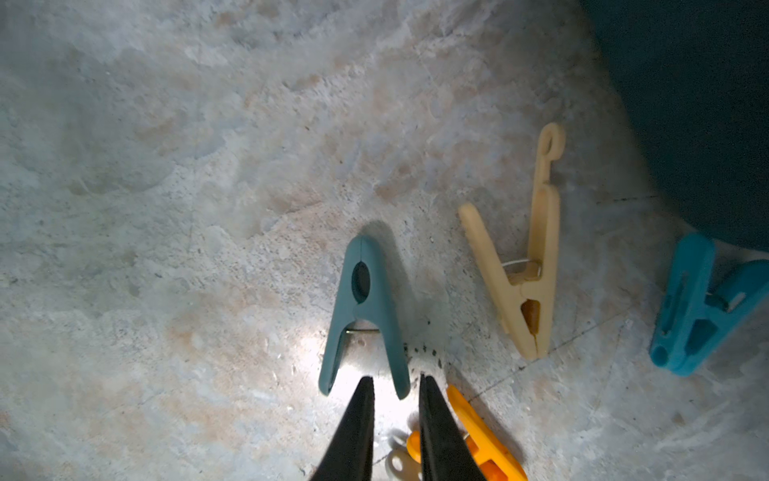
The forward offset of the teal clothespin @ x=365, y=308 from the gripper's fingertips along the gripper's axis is 2 centimeters.
